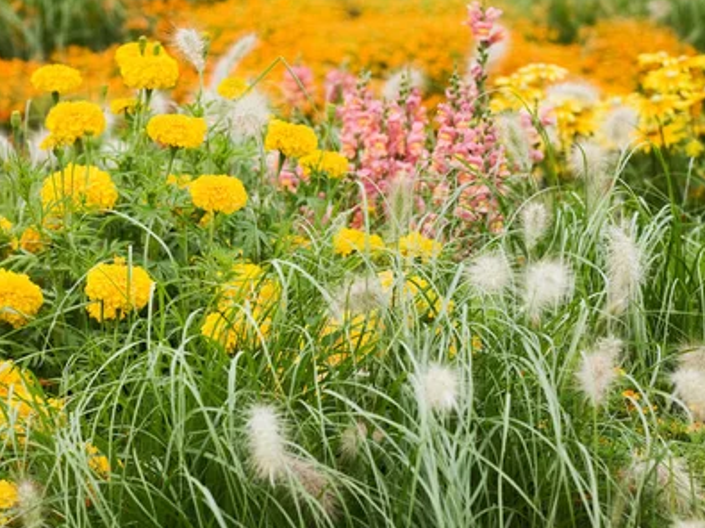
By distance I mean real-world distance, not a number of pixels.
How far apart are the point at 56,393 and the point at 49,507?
68cm

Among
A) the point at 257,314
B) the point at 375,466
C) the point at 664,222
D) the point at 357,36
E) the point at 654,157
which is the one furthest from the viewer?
the point at 357,36

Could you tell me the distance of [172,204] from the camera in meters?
3.69

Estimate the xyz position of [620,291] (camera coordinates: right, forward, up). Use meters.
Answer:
(0.59, 3.13, -0.06)

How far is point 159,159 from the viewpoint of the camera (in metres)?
4.00

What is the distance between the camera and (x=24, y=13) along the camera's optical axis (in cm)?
897

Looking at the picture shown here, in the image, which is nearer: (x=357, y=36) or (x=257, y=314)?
(x=257, y=314)

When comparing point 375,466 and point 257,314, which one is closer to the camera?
point 375,466

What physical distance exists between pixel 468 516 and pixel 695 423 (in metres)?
0.96

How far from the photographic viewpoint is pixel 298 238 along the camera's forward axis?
12.9ft

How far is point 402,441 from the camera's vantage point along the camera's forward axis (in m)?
2.96

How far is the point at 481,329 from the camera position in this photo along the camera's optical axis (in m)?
3.26

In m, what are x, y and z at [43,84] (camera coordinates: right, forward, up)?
(-0.82, 3.75, 0.48)

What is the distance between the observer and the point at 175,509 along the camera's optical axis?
9.42ft

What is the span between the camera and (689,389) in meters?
2.59

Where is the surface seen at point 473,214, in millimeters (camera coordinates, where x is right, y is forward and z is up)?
(349, 4053, 141)

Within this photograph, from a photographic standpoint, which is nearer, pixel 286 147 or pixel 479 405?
pixel 479 405

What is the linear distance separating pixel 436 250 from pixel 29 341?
1093 millimetres

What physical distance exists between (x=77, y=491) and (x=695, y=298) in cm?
178

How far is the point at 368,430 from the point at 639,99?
2.50 m

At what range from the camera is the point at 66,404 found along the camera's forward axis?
10.3ft

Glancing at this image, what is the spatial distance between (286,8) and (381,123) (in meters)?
4.96

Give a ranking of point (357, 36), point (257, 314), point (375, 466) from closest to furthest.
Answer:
point (375, 466) < point (257, 314) < point (357, 36)
